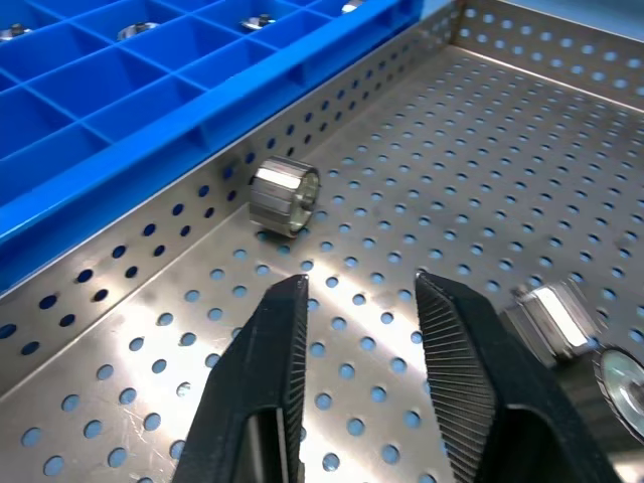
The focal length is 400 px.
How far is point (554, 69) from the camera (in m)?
0.315
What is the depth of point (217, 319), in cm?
18.5
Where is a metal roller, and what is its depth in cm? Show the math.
Location: (285, 188)
Endpoints: (271, 229), (294, 160)
Size in pixels = √((294 - 271)² + (229 - 160)²) = 73 px
Real size ≈ 3.8 cm
Depth = focal length · real size / size in pixels = 400 · 3.8 / 73 = 20.8 cm
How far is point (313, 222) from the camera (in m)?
0.224
